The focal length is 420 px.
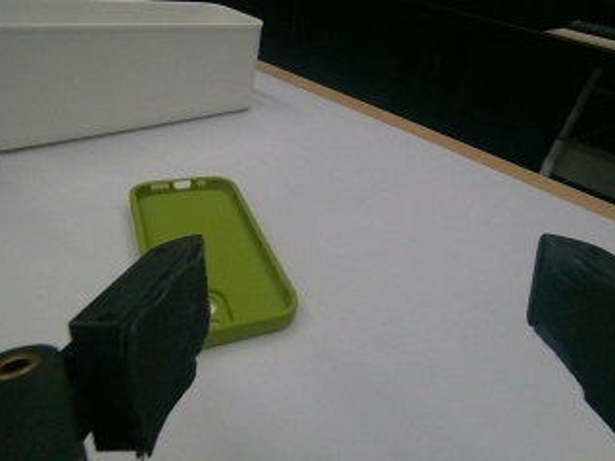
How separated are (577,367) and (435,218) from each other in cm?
28.1

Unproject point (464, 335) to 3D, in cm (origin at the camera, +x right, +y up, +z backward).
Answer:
(9.4, -6.3, -24.4)

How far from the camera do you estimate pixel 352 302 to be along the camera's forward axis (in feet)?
0.83

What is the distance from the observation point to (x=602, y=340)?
7.1 centimetres

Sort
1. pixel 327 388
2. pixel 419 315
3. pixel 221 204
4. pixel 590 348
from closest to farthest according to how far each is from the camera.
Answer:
1. pixel 590 348
2. pixel 327 388
3. pixel 419 315
4. pixel 221 204

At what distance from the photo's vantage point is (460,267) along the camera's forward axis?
0.30m

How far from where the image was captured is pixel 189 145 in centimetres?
39.5

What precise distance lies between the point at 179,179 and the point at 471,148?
15.27 inches

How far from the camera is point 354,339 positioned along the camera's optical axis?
231mm

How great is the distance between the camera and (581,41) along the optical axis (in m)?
1.05

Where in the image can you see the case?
(210, 252)

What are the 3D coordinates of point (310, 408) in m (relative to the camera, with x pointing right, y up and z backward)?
(0.002, -0.082, -0.194)

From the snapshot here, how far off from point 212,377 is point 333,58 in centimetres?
158.0

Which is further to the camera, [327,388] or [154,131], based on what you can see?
[154,131]

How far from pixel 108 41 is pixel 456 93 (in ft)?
5.28

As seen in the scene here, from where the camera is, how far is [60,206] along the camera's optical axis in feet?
0.96

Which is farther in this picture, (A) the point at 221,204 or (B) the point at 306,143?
(B) the point at 306,143

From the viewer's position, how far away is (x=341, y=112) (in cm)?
53.2
